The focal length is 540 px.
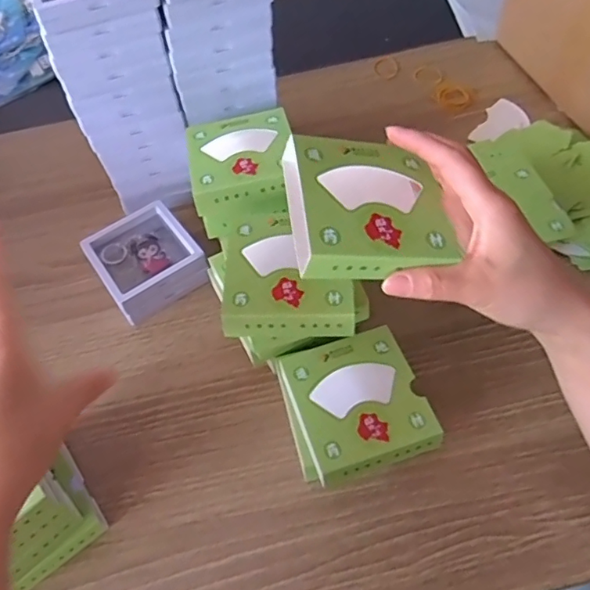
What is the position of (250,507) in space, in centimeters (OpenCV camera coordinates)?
(-3.4, 15.8, 41.2)

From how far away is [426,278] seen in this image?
0.307 meters

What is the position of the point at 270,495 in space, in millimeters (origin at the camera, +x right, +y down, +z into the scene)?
(-20, 151, 416)

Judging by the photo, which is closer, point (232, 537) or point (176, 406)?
point (232, 537)

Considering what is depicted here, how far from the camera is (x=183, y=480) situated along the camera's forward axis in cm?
42.2

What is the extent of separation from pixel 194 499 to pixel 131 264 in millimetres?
226

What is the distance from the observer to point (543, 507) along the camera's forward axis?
1.342ft

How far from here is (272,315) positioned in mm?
367

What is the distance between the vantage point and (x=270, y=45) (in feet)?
1.460

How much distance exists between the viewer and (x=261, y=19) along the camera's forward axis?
0.425 meters

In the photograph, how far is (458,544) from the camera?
398 mm

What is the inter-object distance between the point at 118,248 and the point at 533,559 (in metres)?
0.412

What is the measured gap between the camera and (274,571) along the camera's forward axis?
0.386 meters

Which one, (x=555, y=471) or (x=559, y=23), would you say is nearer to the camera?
(x=555, y=471)

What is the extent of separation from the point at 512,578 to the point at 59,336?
404 millimetres

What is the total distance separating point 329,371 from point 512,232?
6.65 inches

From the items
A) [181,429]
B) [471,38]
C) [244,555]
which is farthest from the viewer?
[471,38]

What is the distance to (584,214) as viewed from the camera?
0.518 metres

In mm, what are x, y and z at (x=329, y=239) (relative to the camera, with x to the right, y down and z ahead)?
(18, -31, 295)

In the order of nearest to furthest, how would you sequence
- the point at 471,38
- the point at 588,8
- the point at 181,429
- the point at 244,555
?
the point at 244,555, the point at 181,429, the point at 588,8, the point at 471,38

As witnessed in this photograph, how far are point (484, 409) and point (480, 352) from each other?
0.049 metres

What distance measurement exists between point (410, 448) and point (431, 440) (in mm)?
16

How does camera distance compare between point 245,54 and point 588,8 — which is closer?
point 245,54
